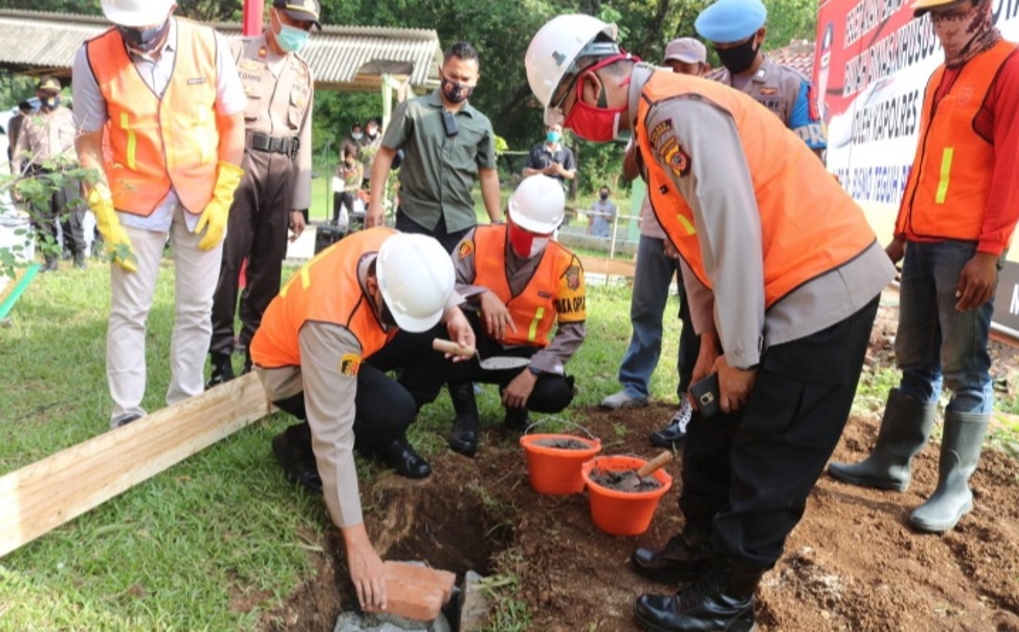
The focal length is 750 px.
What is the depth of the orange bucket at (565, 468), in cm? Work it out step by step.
Opposite edges: (520, 445), (601, 445)
Physical span ≈ 34.7 cm
Span in the image = 601 - 520 = 81 px
Distance from the camera = focal length · physical span / span in the image = 750 · 34.7 / 81 = 321.3 cm
